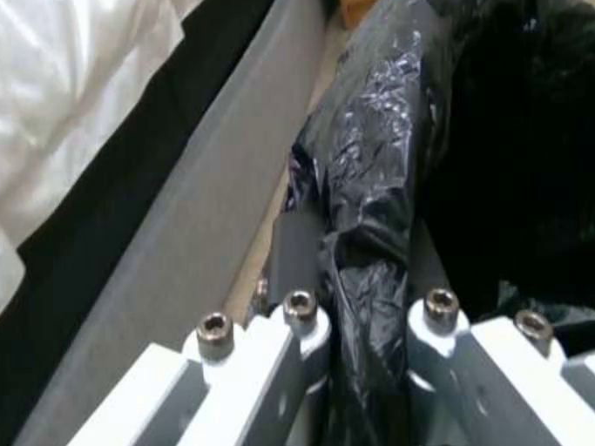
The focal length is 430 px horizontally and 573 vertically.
closer one (the point at 232,136, the point at 59,11) = point at 59,11
nearest to cam (the point at 556,7|the point at 116,279) = point at 556,7
the point at 297,276 camera depth (cm) = 10.5
the point at 429,356 depth from viewpoint (cm) = 9.0
